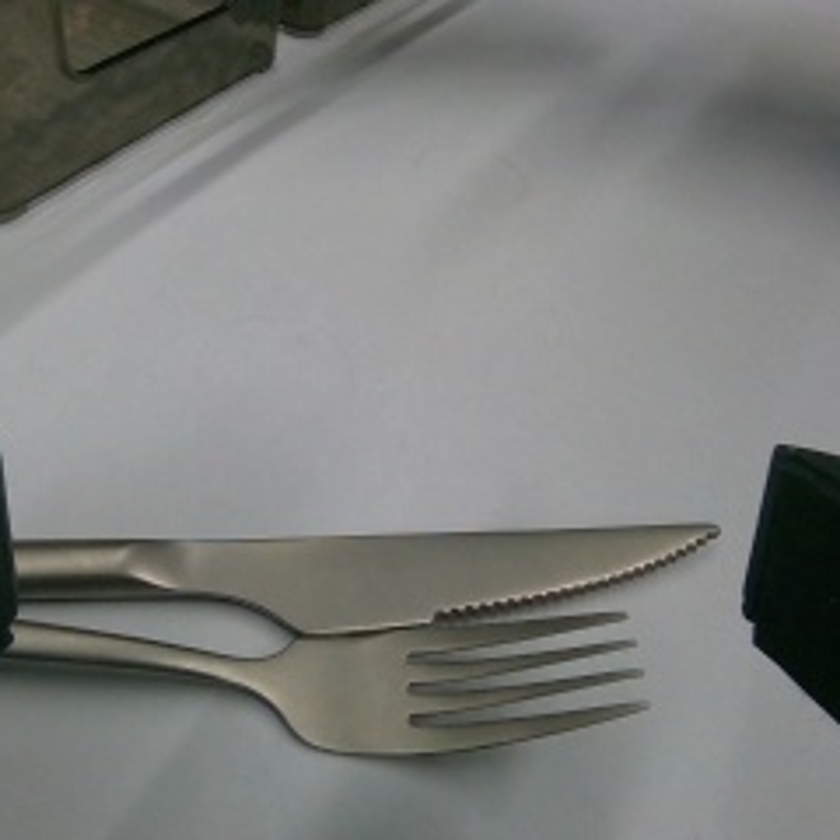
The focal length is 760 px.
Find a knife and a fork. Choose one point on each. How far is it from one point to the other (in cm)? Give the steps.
Knife: pixel (334, 586), depth ≈ 15.5 cm
Fork: pixel (365, 691), depth ≈ 14.1 cm
Difference in the image plane ≈ 1.8 cm
Depth difference = 15.5 − 14.1 = 1.4 cm
Distance = √(difference in the image plane² + depth difference²) = √(1.8² + 1.4²) = 2.3 cm
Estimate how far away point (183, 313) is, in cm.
20.5
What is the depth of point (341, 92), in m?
0.299
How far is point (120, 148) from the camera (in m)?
0.252
